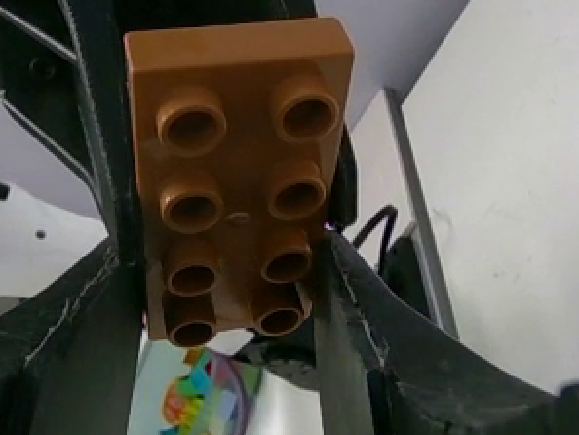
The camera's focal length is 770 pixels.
> How far is the surface at 548,118 from me, looking through this camera?
20.9 inches
> For this image, determine the depth of the surface at 385,402.
2.8 inches
> Calculate the distance from the surface at 385,402 to the surface at 548,118.
19.6 inches
> Depth estimate for the surface at 65,197, please.
34.9 inches
> How far away does the surface at 164,18 sit from the point where this was shot?
6.7 inches
> Give the range difference of the surface at 330,264 relative to the surface at 422,377.
1.7 inches
